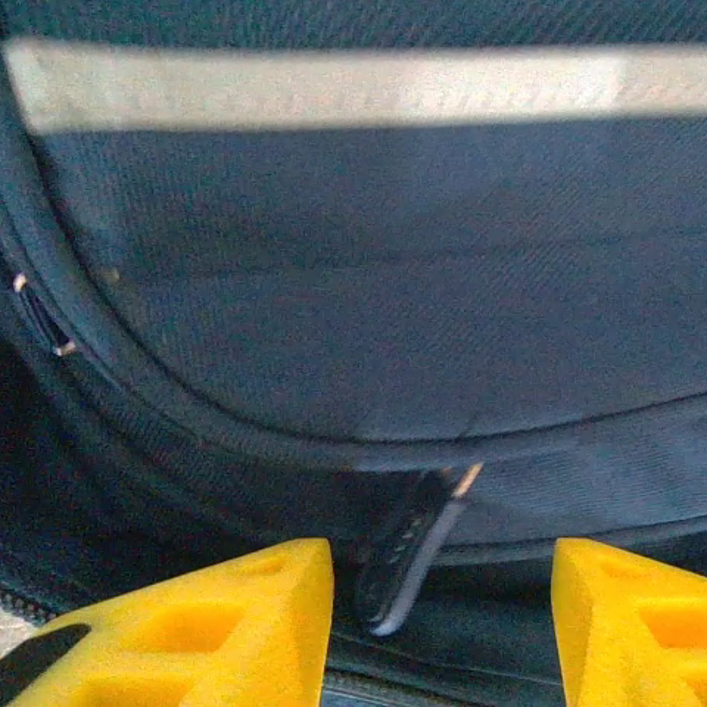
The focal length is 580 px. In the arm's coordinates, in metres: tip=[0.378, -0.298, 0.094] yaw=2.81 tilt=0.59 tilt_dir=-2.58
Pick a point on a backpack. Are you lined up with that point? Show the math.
Backpack: at (307, 258)
Spot straight below the gripper: (414, 548)
Offset right in the picture ≈ -0.021 m
Offset up in the picture ≈ 0.049 m
Picture right, in the arm's axes = (cos(yaw), sin(yaw)) = (cos(2.81), sin(2.81)) = (-0.946, 0.326)
Picture up, in the arm's axes = (-sin(yaw), cos(yaw)) = (-0.326, -0.946)
Move = offset right · picture right + offset up · picture up = -0.021 · (-0.946, 0.326) + 0.049 · (-0.326, -0.946) = (0.004, -0.053) m
Target = tip + move = (0.378, -0.298) + (0.004, -0.053) = (0.382, -0.351) m
Length of the move = √(0.004² + (-0.053)²) = 0.053 m
Lined up (within 0.02 m)? 0.053 ≥ 0.02, so no
